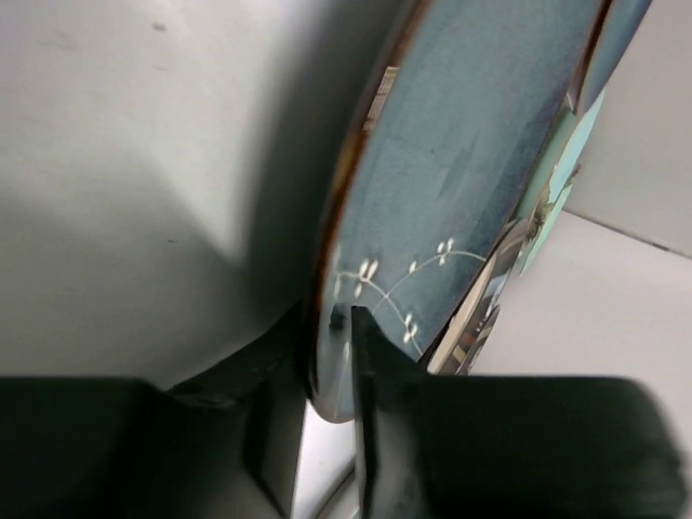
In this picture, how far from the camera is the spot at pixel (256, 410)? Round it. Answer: Estimated at 0.07 m.
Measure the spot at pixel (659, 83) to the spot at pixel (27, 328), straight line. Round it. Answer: Roughly 0.63 m in a straight line.
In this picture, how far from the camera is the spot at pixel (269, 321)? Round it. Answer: Looks like 0.14 m.
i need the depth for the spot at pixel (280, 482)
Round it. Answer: I'd say 0.10 m.
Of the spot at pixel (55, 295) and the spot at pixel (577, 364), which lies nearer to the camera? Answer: The nearer one is the spot at pixel (55, 295).
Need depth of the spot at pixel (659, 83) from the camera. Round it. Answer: The camera is 0.49 m from the spot at pixel (659, 83).
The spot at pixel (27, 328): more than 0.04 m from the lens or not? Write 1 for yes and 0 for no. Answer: 1
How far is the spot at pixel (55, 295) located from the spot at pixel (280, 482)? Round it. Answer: roughly 0.06 m
